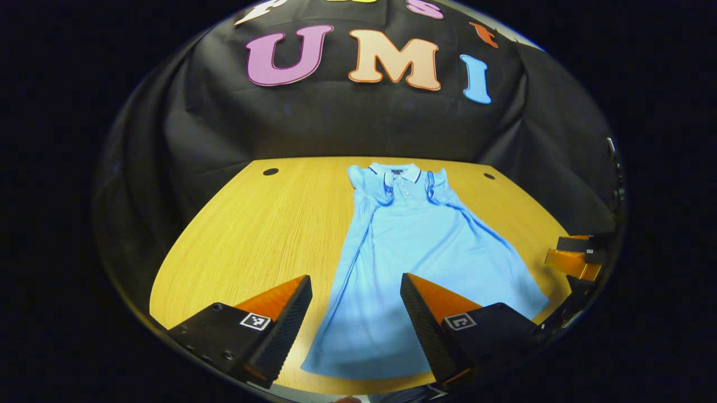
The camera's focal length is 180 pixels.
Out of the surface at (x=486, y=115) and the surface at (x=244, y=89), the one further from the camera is the surface at (x=486, y=115).
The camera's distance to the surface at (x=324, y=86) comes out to 0.448 metres.
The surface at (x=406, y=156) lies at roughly 0.651 metres from the camera.
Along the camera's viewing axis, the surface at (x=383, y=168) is 0.534 metres out.
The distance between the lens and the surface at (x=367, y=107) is 0.514 metres.
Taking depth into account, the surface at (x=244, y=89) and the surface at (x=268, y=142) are 0.261 metres apart.
